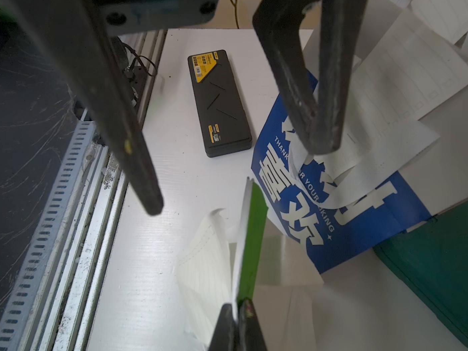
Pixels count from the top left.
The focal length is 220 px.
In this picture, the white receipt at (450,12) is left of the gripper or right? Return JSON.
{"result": "right"}
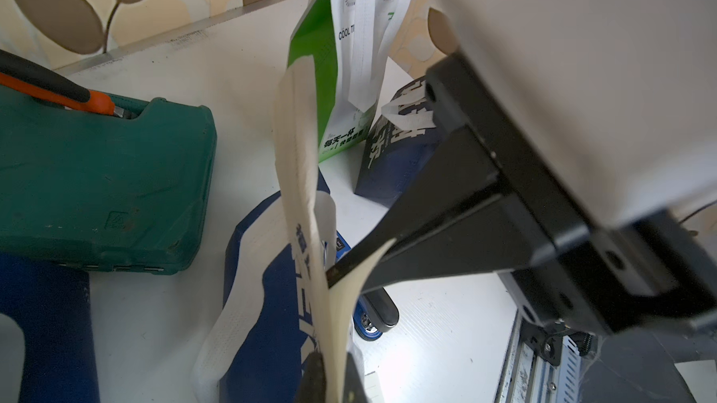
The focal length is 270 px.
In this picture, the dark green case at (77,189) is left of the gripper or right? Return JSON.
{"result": "left"}
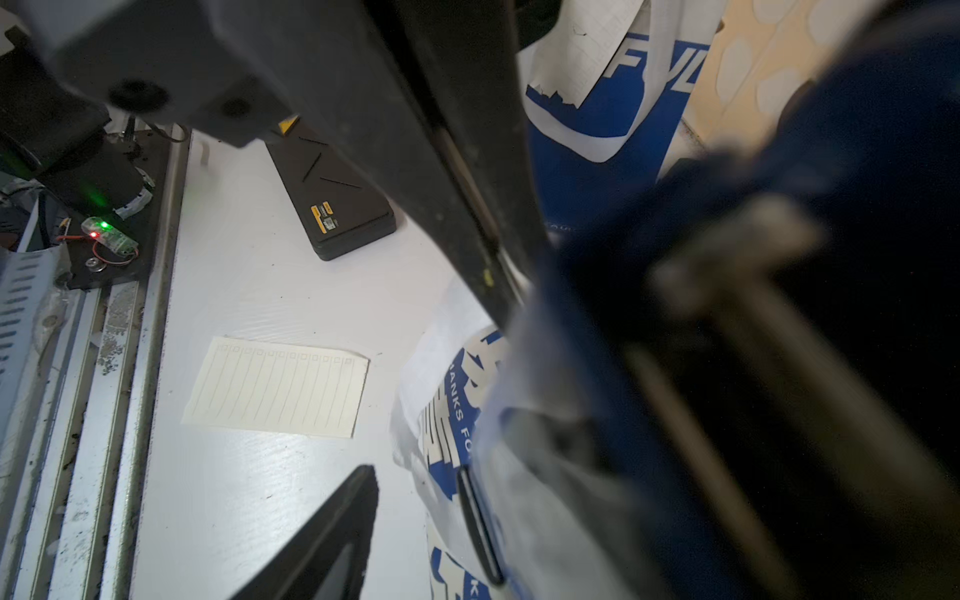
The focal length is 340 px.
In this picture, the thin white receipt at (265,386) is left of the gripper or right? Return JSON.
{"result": "left"}
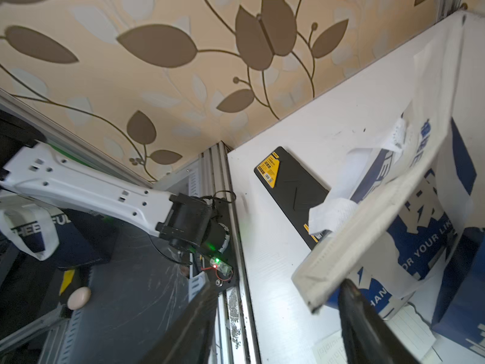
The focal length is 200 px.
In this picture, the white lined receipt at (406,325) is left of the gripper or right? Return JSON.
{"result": "right"}
